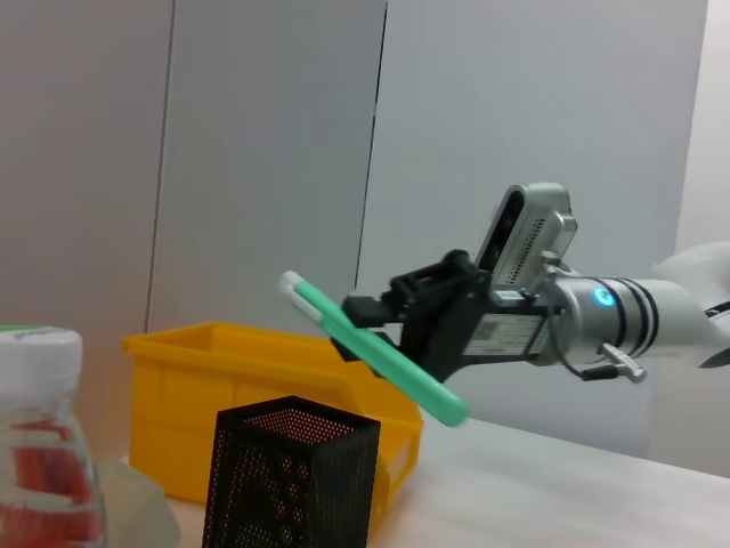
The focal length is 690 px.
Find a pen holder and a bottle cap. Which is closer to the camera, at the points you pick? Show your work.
Pen holder: pixel (292, 470), depth ≈ 37.6 cm
Bottle cap: pixel (39, 356), depth ≈ 22.2 cm
Compare the depths: 22.2 < 37.6
Answer: bottle cap
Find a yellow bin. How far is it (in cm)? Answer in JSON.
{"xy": [196, 371], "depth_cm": 52.7}
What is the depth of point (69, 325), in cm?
55.6
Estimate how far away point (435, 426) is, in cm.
84.5
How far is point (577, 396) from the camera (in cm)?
87.9
